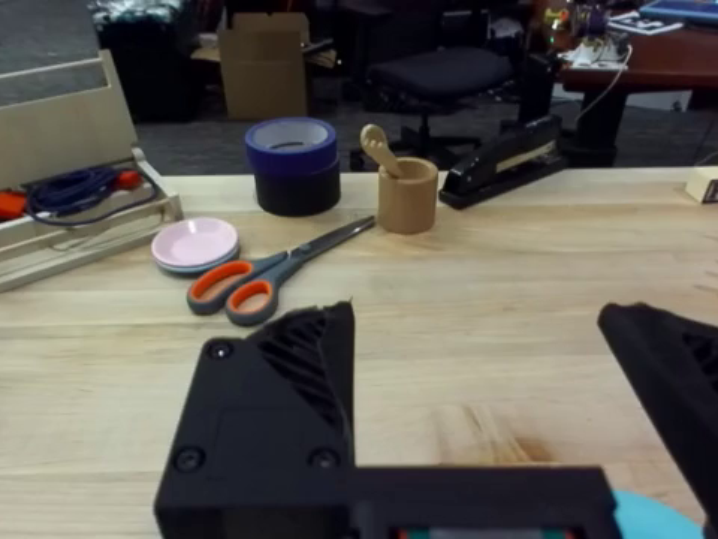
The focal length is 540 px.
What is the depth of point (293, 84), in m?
3.05
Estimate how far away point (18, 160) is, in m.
0.58
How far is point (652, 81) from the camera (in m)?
1.33
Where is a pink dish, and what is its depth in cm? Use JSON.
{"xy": [195, 241], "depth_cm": 52.8}
